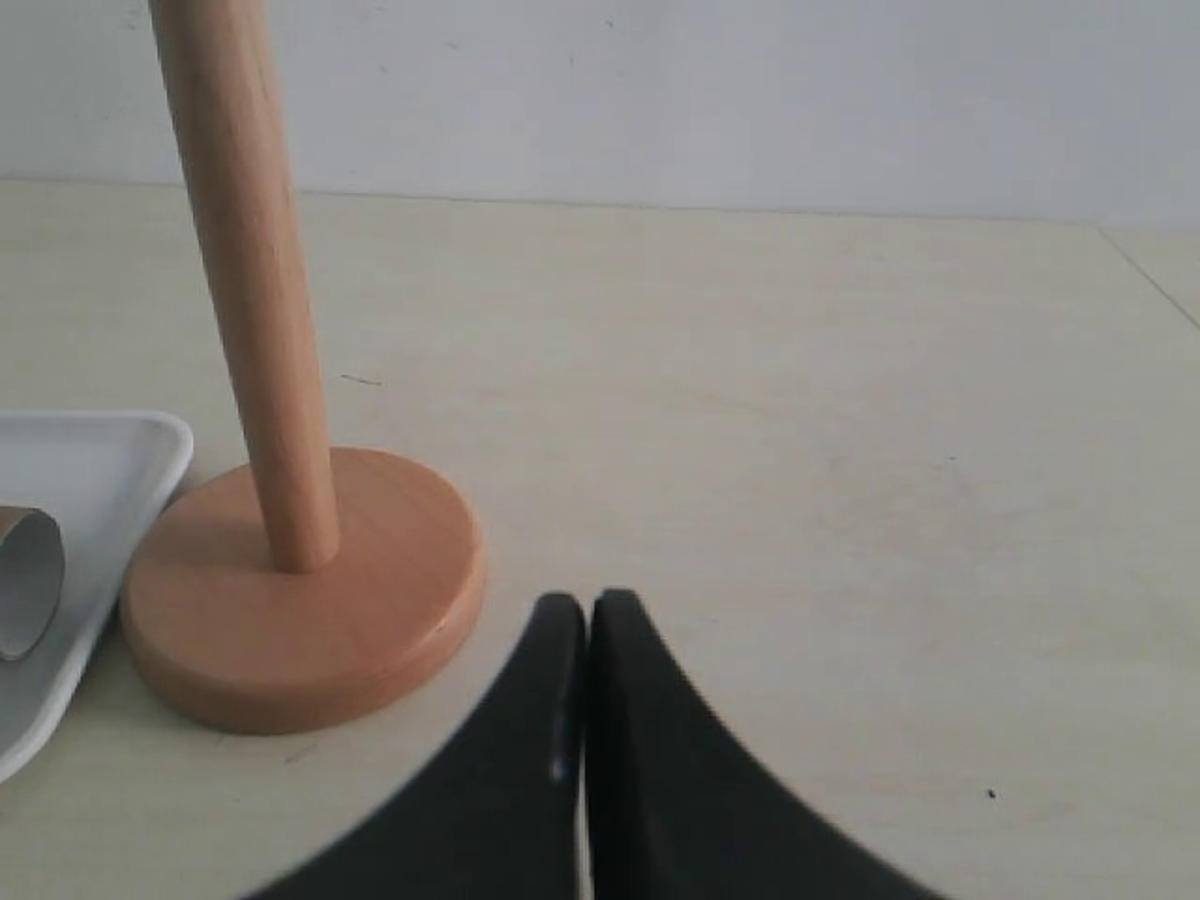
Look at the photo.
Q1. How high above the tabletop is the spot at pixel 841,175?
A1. It's 3.1 cm up.

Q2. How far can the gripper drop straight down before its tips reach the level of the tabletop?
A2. The drop is 17.0 cm.

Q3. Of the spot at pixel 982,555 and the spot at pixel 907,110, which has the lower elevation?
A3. The spot at pixel 982,555 is lower.

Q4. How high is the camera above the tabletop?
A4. It's 26.5 cm up.

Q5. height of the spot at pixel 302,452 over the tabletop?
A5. It's 7.2 cm up.

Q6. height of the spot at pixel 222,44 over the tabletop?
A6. It's 20.4 cm up.

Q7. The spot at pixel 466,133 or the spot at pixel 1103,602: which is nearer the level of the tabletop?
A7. It's the spot at pixel 1103,602.

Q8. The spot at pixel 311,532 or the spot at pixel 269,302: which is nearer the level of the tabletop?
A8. It's the spot at pixel 311,532.

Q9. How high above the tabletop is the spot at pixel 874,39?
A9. It's 12.2 cm up.

